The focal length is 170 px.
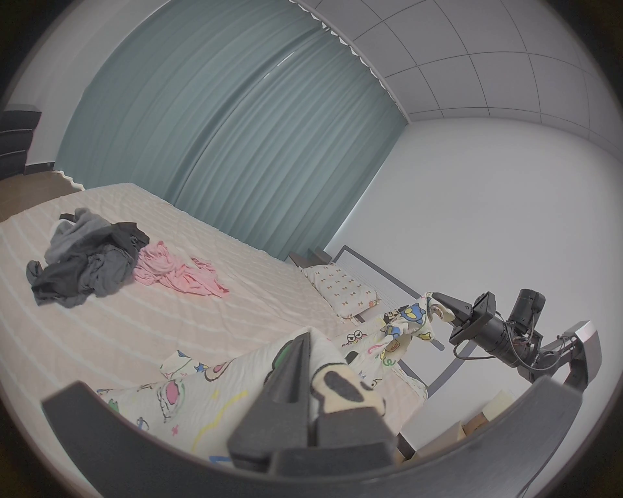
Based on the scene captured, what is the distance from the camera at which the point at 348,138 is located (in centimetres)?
164.7

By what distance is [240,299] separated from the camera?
651 mm

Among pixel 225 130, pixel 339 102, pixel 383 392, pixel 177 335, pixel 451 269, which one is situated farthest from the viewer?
pixel 339 102

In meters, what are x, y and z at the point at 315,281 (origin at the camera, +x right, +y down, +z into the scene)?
(0.046, 0.278, 1.427)

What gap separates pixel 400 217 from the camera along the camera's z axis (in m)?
1.46

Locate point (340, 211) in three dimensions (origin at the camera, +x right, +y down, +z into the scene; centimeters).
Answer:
(36.5, -44.9, 198.3)

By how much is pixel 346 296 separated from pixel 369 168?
1.59 metres

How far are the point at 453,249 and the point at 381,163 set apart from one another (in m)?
1.47

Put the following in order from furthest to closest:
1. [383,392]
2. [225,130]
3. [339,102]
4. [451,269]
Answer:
[339,102]
[225,130]
[451,269]
[383,392]

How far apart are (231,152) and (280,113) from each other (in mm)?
582

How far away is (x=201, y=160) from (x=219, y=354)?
1.49m

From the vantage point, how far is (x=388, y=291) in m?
1.24

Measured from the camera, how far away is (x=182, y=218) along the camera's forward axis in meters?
0.94

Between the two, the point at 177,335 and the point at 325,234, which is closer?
the point at 177,335

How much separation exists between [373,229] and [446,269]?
2.685 ft

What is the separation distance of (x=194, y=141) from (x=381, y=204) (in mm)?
1904

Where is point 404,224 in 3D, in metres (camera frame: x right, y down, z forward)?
(0.851, -0.217, 1.396)

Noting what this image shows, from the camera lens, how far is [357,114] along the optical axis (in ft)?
5.13

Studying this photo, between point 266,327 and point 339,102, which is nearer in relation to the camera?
point 266,327

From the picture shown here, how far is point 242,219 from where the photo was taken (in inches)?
60.56

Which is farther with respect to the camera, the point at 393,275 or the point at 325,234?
the point at 325,234

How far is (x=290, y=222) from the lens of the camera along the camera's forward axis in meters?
1.77

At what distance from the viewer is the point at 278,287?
3.240 feet
